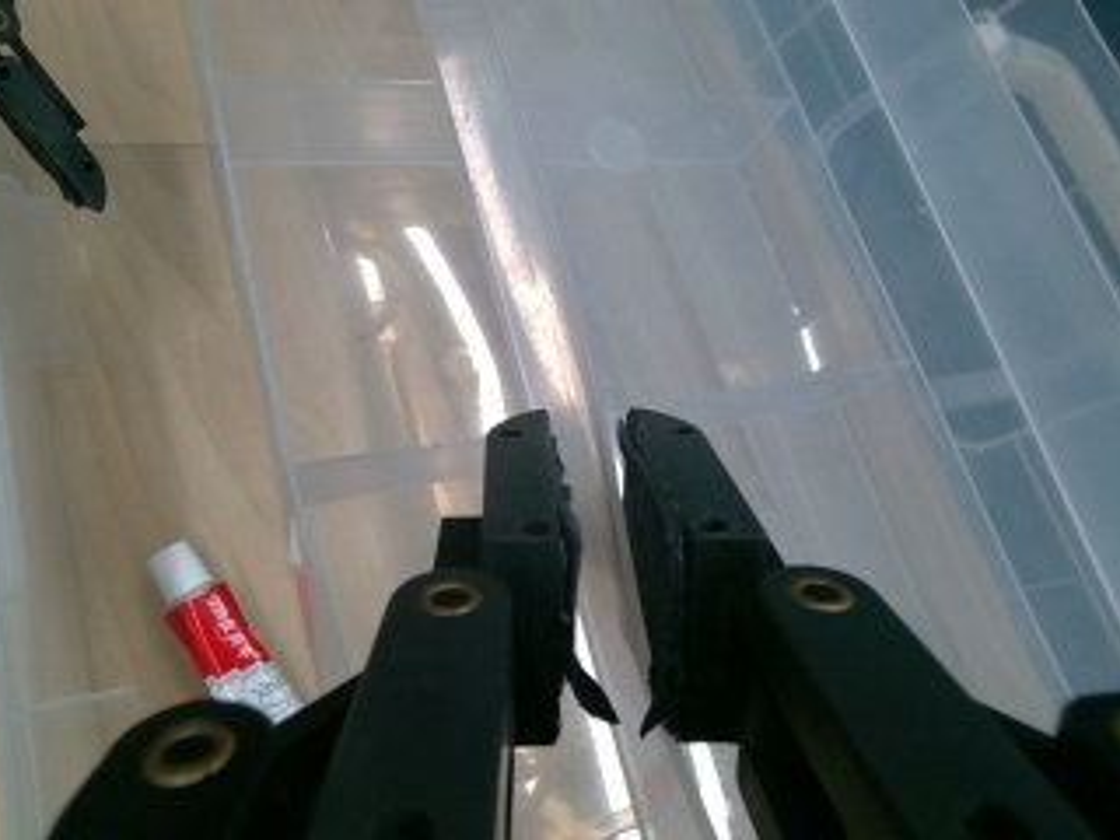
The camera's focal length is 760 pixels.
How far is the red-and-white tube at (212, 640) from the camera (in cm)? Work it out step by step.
Real size ≈ 1.9 cm
Endpoints: (190, 654), (247, 619)
Size in the image = sqrt((247 - 190)^2 + (654 - 619)^2) = 67 px
Distance = focal length * real size / size in the image = 760 * 1.9 / 67 = 21.6 cm
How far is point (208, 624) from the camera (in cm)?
23.1
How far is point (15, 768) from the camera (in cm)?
14.3
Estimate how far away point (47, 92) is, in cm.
19.9
